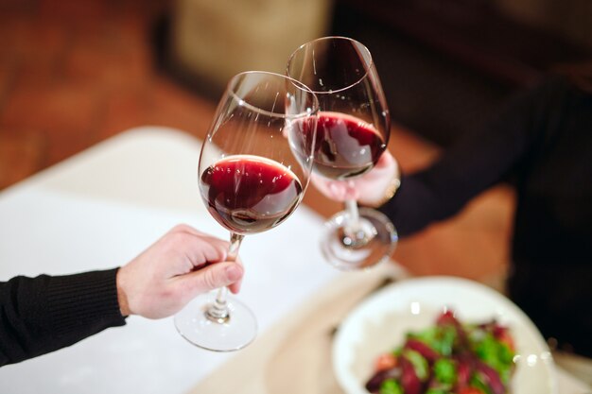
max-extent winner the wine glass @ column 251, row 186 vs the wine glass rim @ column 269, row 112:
The wine glass.
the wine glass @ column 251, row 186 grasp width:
0.083 m.
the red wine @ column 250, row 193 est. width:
0.078 m.
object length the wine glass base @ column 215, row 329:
0.072 m.
